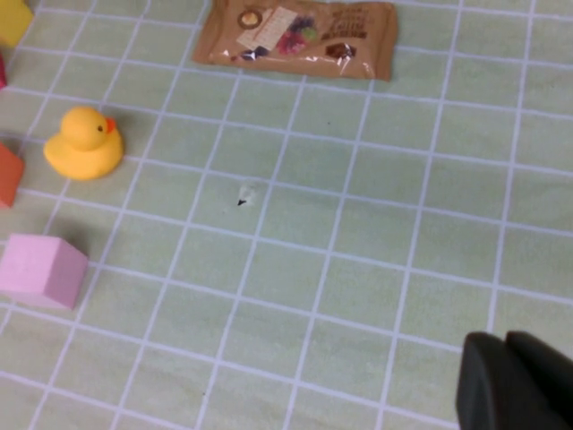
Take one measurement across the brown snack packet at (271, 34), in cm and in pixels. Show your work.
True size ≈ 14.1 cm
Opposite edges: (201, 30), (395, 42)
Apparent size = √((395 - 201)² + (42 - 30)²) = 194 px
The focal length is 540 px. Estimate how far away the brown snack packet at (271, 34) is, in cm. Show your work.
Depth = focal length · true size / apparent size = 540 · 14.1 / 194 = 39.2 cm
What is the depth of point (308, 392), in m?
0.302
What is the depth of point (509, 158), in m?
0.338
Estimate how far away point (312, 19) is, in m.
0.387
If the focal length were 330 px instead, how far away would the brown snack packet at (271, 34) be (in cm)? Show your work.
Depth = focal length · true size / apparent size = 330 · 14.1 / 194 = 24.0 cm
